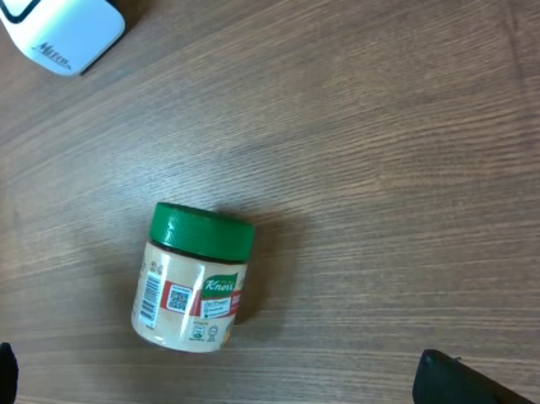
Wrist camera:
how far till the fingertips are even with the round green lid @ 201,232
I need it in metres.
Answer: around 0.141 metres
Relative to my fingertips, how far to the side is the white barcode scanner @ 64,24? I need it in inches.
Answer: left: 5.0 inches
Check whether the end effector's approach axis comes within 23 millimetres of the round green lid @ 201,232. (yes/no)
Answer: no
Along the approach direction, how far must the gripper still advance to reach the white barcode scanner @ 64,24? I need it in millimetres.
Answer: around 305 millimetres
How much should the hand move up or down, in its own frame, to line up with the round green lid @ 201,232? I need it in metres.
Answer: down: 0.036 metres
